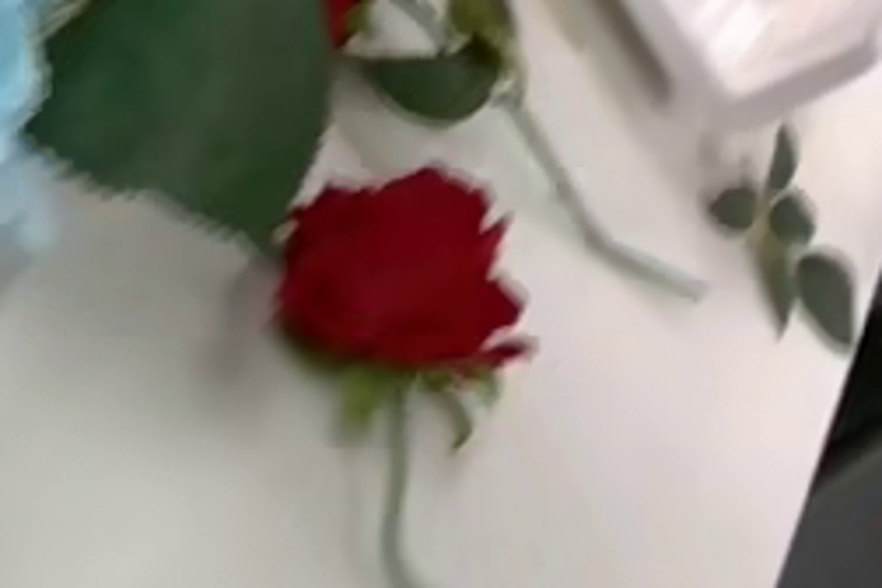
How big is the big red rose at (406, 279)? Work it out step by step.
Real size ≈ 6.9 cm
Edges: (278, 303), (495, 264)
Apparent size = √((495 − 278)² + (303 − 264)²) = 220 px
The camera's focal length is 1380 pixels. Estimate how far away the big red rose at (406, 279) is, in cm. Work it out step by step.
Distance = focal length × real size / apparent size = 1380 × 6.9 / 220 = 43.3 cm
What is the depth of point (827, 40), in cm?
76.7
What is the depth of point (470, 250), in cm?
43.8
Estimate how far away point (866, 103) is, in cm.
104.6
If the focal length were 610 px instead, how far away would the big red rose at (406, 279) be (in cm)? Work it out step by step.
Distance = focal length × real size / apparent size = 610 × 6.9 / 220 = 19.1 cm
